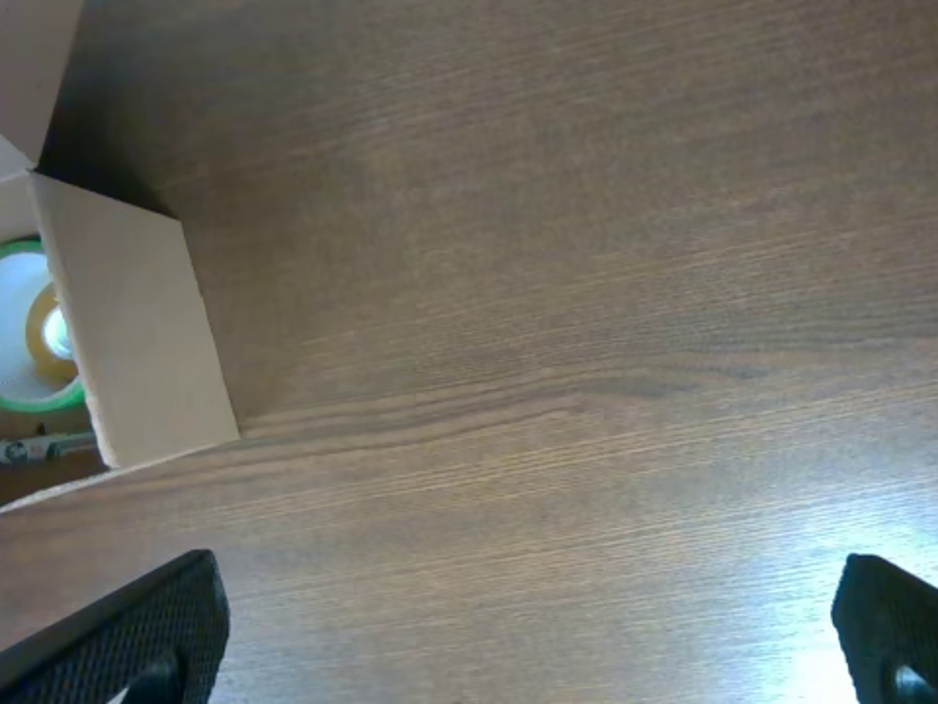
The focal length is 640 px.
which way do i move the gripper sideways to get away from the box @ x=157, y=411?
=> right
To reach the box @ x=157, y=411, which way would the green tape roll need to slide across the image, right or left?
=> right
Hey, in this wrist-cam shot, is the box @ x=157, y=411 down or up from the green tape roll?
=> down
